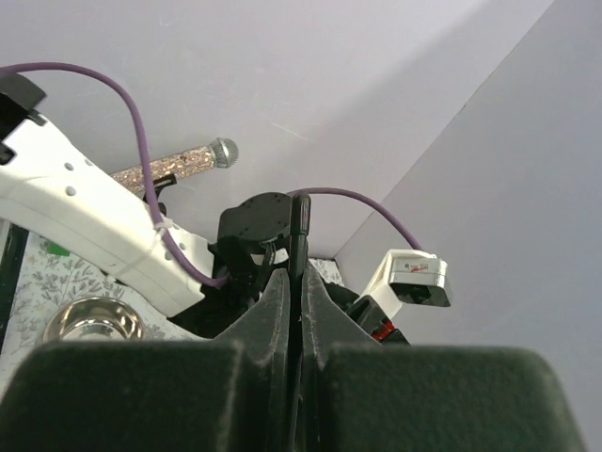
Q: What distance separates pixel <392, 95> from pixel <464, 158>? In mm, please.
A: 203 mm
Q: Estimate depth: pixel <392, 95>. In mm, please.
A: 694 mm
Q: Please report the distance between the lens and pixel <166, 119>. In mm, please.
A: 608 mm
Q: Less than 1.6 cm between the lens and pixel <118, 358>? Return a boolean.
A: False
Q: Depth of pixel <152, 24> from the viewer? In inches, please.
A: 19.8 in
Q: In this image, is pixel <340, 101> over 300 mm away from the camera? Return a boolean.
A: True
